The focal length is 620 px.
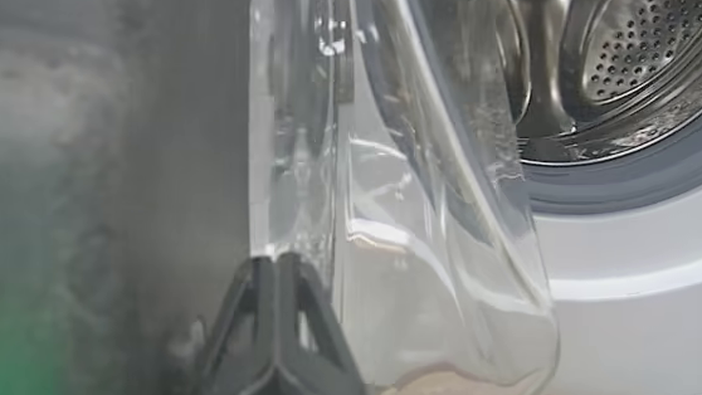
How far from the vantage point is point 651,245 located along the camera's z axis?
0.579m

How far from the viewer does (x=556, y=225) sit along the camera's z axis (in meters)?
0.583

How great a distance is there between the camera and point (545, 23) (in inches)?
34.30

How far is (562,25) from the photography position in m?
0.854

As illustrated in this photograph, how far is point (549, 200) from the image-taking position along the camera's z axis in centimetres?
57.3

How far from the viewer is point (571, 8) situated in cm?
83.5

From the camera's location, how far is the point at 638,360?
62.1cm

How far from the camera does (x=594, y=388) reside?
2.116 feet

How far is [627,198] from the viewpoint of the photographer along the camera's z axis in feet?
1.850
